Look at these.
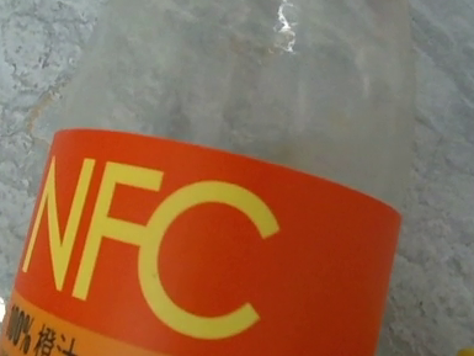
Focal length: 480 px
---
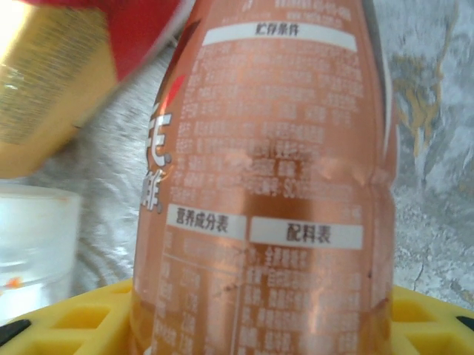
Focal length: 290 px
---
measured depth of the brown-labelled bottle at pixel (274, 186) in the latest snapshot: 5.3 centimeters
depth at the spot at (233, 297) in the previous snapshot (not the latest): 6.7 centimeters
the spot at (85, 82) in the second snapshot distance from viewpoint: 10.7 centimeters
